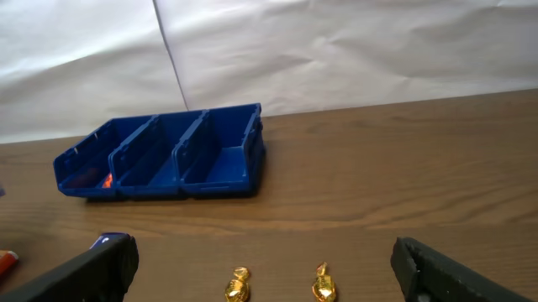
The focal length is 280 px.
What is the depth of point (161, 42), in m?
0.551
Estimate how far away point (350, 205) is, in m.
0.344
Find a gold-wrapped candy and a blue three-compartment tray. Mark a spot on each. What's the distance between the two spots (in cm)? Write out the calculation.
Gold-wrapped candy: pixel (324, 289), depth ≈ 24.0 cm
Blue three-compartment tray: pixel (187, 153), depth ≈ 39.2 cm
Gap across the image ≈ 20.2 cm
Depth gap = 39.2 - 24.0 = 15.2 cm
Straight-line distance = √(gap across the image² + depth gap²) = √(20.2² + 15.2²) = 25.3 cm
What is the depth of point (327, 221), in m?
0.329
